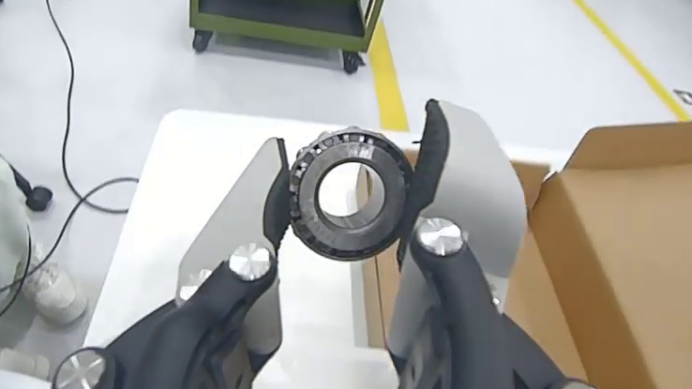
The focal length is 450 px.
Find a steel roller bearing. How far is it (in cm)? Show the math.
Pixel: (367, 231)
Edges: (337, 260), (359, 128)
Apparent size = √((359 − 337)² + (260 − 128)²) = 134 px
Actual size ≈ 3.7 cm
Distance = focal length × actual size ÷ apparent size = 450 × 3.7 ÷ 134 = 12.4 cm
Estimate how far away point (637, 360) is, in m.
0.342
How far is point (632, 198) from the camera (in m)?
0.442
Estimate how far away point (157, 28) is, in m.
1.673
